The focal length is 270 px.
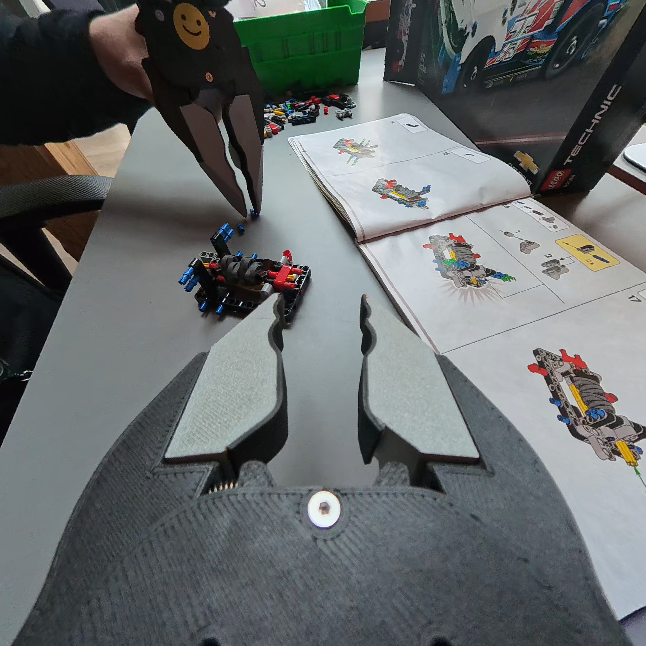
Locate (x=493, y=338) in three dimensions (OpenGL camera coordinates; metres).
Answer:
(0.121, -0.011, -0.191)

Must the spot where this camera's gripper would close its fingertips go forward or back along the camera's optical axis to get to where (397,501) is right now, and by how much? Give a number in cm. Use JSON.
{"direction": "back", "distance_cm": 10.2}

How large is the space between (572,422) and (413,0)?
2.062 ft

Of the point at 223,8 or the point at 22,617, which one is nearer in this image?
the point at 22,617

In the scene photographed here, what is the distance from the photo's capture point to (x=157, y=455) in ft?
0.205

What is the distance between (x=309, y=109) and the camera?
1.492ft

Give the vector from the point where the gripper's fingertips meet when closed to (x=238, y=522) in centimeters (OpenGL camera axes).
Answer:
(-1.4, -4.9, 10.5)

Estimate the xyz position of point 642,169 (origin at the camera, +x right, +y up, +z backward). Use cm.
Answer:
(35.5, 17.0, -30.1)

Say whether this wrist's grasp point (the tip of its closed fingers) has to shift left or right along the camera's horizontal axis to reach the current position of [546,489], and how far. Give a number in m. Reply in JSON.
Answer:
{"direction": "right", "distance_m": 0.047}

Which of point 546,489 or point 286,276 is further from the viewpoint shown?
point 286,276

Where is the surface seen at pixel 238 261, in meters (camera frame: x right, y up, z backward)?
(-0.069, 0.050, -0.220)

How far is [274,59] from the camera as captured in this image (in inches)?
18.52

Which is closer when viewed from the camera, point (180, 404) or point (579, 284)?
point (180, 404)

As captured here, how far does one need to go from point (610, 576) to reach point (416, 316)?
15.6cm

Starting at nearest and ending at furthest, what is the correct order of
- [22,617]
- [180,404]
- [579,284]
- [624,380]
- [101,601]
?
[101,601] → [180,404] → [22,617] → [624,380] → [579,284]

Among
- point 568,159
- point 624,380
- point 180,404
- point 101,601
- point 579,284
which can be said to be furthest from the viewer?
point 568,159

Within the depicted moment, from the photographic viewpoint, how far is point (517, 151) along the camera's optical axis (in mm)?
295

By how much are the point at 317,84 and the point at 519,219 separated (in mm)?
478

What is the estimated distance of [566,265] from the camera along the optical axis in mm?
224

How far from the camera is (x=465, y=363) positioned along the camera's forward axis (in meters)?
0.182

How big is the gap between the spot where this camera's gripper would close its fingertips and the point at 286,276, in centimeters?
6.8

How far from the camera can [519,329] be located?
19.4 centimetres

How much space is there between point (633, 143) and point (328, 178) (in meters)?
0.379

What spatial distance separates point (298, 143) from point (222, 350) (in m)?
0.401

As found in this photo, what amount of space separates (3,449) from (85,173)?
1058 millimetres

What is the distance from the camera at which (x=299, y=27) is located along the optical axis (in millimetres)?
444

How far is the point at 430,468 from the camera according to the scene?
0.061 metres
